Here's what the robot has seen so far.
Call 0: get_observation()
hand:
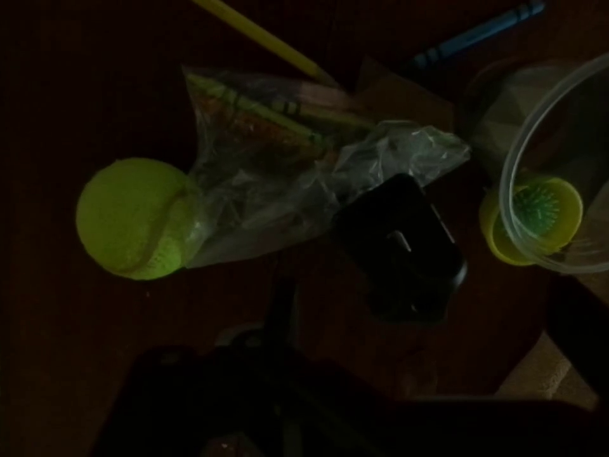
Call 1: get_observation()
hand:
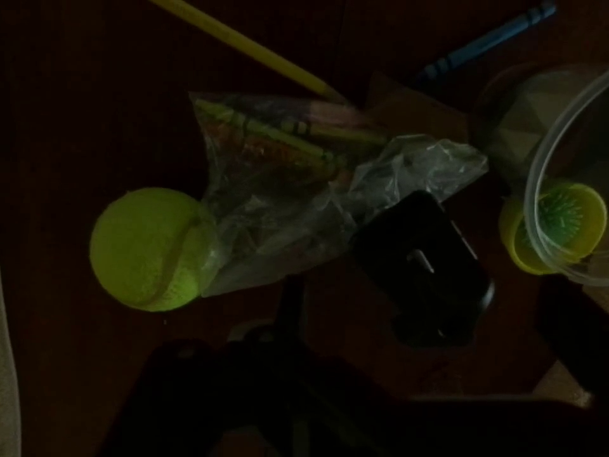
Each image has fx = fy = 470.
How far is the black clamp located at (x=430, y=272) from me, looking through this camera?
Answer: 18.8cm
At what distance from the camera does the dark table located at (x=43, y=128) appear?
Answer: 25.2cm
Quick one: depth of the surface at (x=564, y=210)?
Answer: 25.2cm
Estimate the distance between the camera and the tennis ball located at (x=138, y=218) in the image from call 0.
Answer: 22.8cm
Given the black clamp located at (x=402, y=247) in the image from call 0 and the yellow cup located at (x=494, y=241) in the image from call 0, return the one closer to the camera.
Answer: the black clamp
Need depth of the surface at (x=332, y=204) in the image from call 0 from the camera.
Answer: 22.5cm
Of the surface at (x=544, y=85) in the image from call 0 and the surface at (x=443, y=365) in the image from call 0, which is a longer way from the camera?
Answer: the surface at (x=443, y=365) in the image from call 0
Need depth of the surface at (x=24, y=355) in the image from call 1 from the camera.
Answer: 32.0cm
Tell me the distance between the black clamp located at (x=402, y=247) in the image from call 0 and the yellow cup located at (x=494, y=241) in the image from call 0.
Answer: 10.3cm
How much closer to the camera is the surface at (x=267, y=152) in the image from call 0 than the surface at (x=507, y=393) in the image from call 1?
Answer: 13.6cm
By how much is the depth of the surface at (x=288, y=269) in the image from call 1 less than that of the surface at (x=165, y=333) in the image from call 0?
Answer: 10.7cm
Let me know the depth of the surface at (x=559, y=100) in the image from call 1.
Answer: 21.1cm
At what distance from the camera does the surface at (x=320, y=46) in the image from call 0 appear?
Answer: 25.0cm
